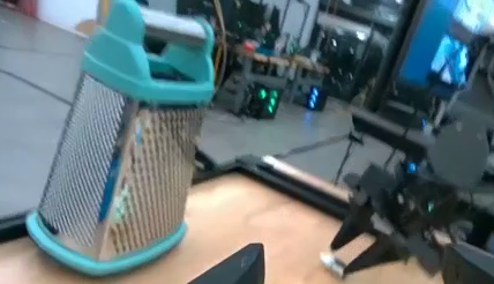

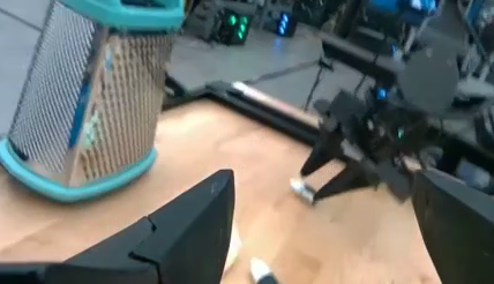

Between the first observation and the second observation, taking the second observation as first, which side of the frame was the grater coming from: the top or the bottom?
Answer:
the top
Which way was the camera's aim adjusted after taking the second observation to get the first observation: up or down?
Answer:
up
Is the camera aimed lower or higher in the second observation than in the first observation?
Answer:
lower
